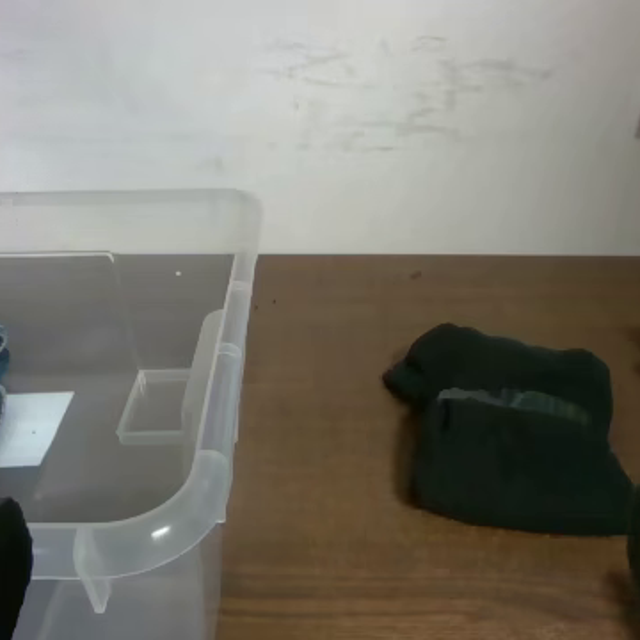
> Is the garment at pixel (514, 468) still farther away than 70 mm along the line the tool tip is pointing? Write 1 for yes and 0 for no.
1
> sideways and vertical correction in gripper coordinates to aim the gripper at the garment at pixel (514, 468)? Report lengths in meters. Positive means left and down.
-0.112, 0.130
